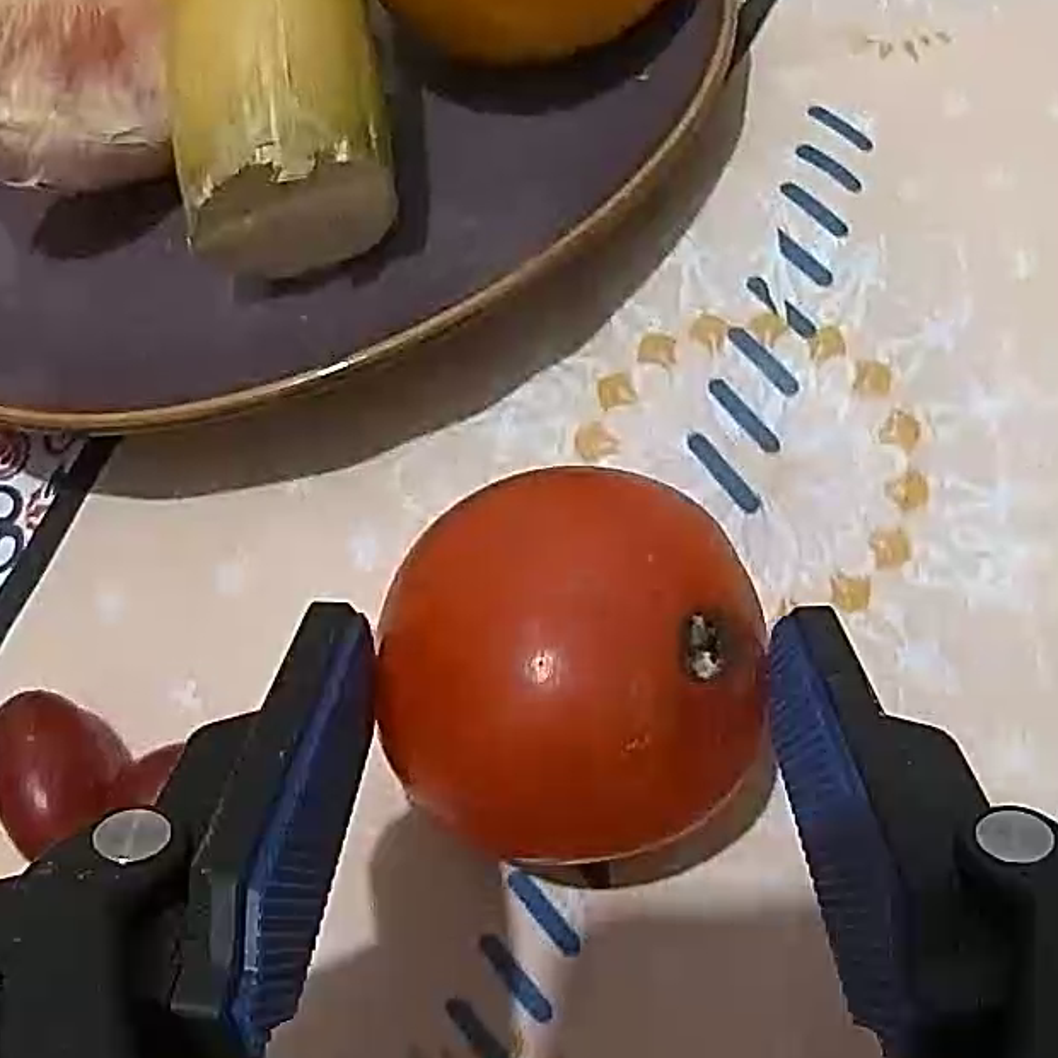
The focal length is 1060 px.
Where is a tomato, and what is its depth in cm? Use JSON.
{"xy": [570, 633], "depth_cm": 10.6}
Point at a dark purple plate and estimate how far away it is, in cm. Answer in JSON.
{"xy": [40, 309], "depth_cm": 18.5}
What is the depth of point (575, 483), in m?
0.120
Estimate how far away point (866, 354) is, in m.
0.162
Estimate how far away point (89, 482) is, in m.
0.171
